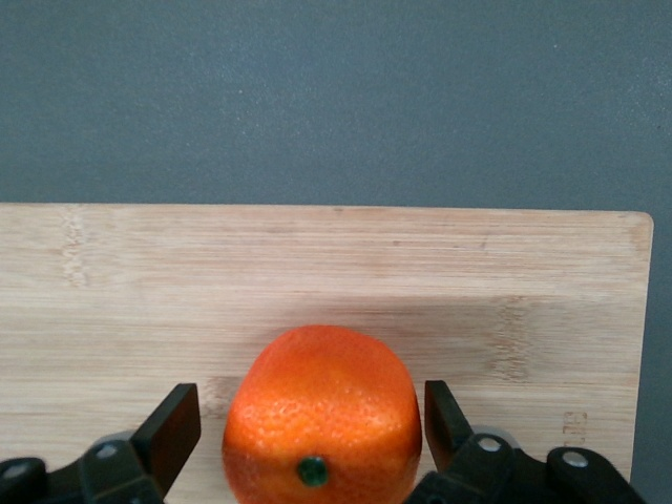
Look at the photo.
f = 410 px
How far from the camera would you say the surface at <477, 311> is (cm)? Number only.
16.8
How far from the camera would you say the surface at <540, 105> is (cm)? Number only.
17.2
How far from the camera would you say the surface at <314, 450> is (cm)? Number only.
11.5
How far from the camera would you say the surface at <75, 69> is (cm)? Number only.
17.4
How far from the camera would you say the surface at <240, 80> is (cm)? Number only.
17.3
